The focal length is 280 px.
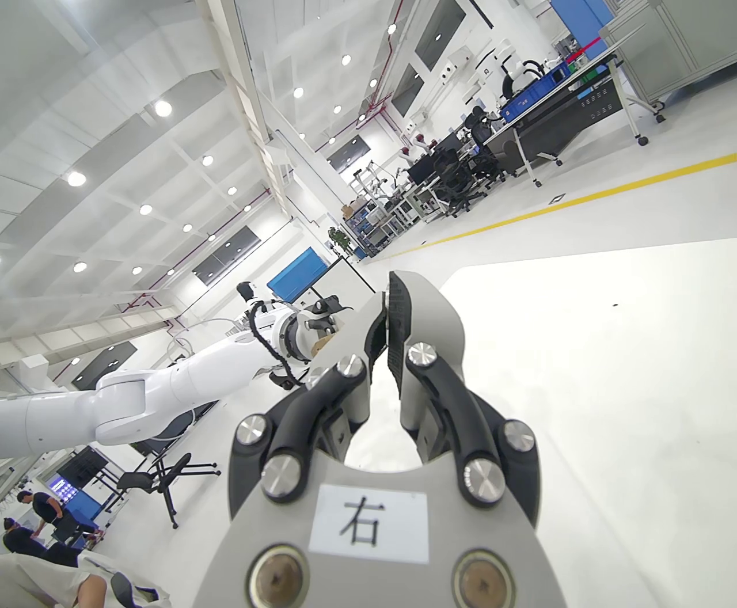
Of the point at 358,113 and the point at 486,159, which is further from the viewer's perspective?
the point at 358,113

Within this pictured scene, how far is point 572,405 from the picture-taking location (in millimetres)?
244

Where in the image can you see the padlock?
[321, 345]

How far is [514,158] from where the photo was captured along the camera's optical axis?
378.2cm

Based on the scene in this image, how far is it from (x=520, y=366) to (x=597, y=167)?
2.94 meters

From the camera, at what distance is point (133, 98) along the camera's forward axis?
2.91 metres

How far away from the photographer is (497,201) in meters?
3.85

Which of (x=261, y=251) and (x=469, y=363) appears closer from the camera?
(x=469, y=363)

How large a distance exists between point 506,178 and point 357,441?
5.29 metres

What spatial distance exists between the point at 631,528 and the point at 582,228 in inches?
85.25

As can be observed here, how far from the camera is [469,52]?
560.2 centimetres

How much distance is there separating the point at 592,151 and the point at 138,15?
185.00 inches

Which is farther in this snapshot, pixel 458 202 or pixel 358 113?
pixel 358 113

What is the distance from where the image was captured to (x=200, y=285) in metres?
7.04

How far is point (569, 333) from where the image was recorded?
308 millimetres

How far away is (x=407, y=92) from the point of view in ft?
23.19

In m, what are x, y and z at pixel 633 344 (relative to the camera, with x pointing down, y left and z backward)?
(0.054, -0.242, -0.243)

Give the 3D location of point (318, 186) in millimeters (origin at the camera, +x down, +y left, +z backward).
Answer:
(-2168, 1168, -5863)
